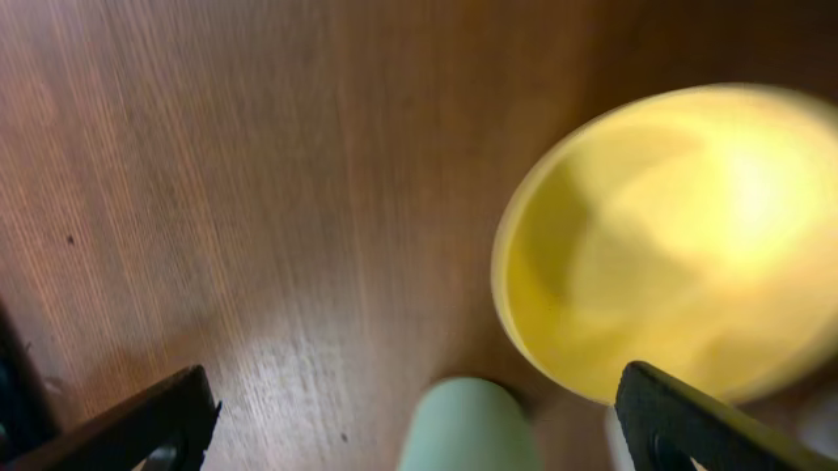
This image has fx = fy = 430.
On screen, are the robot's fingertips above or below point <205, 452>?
Above
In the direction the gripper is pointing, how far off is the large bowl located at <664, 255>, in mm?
95 mm
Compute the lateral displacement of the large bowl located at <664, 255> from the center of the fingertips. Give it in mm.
Right: 109 mm
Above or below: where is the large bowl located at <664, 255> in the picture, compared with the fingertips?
Above
